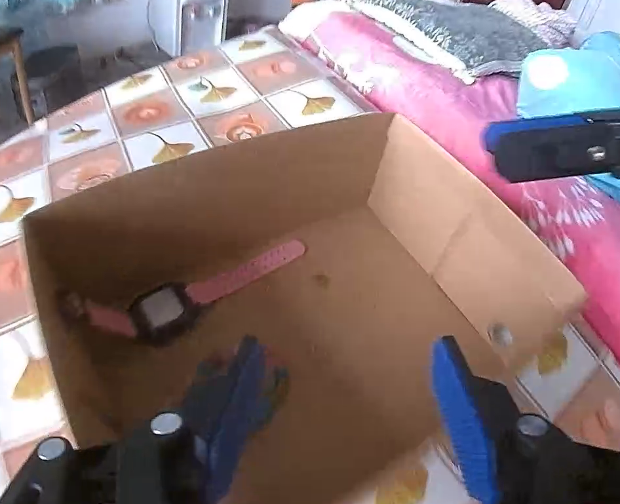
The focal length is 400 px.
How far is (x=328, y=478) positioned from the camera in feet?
0.80

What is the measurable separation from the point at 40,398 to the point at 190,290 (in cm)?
15.5

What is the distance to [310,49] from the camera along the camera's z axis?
2.162 feet

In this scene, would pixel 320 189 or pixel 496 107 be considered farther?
pixel 496 107

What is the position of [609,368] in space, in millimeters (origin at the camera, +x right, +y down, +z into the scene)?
(304, 122, 318)

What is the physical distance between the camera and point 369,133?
0.34 meters

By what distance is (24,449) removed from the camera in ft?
0.70

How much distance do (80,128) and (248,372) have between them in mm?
503

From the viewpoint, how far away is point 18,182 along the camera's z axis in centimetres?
37.9

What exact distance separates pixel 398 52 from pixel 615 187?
40.8 cm

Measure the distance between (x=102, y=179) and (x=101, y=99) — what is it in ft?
0.65

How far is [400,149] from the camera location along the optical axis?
34.0 cm

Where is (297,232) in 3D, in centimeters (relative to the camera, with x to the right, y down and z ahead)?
(-1.2, -1.8, 37.7)

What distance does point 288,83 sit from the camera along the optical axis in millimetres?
535

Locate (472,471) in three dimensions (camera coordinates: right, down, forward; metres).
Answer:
(0.035, 0.048, 0.074)

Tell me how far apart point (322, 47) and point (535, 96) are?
36.7 cm

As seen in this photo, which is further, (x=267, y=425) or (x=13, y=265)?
(x=13, y=265)

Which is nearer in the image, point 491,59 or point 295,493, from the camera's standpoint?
point 295,493

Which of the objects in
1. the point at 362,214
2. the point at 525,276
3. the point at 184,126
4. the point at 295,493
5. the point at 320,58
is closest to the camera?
the point at 295,493

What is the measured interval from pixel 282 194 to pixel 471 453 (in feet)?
0.94

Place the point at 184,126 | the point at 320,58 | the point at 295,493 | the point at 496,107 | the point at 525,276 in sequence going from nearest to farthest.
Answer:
the point at 295,493
the point at 525,276
the point at 184,126
the point at 496,107
the point at 320,58

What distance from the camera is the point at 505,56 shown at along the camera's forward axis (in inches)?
26.55

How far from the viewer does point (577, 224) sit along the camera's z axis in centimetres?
41.1
